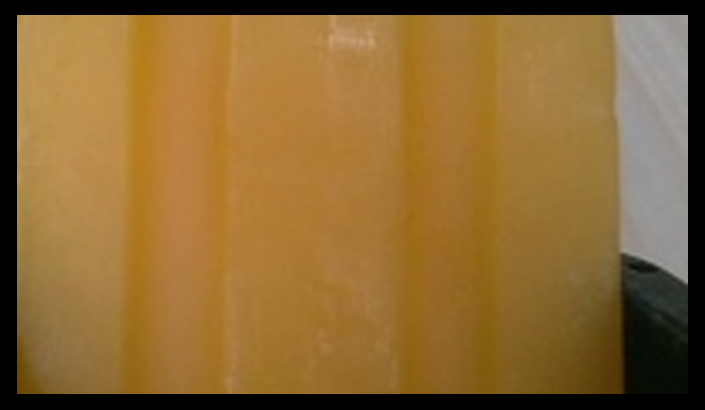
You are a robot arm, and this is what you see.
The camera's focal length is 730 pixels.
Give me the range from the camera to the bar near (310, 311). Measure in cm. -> 7 cm
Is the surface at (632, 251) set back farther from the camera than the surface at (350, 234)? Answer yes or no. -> Yes
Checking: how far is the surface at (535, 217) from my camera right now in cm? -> 8 cm
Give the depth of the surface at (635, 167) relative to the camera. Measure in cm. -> 17 cm
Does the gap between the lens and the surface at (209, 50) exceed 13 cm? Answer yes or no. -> No
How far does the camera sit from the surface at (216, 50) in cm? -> 7 cm
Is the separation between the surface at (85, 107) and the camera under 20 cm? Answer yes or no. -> Yes
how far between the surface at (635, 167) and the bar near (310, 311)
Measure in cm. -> 12 cm
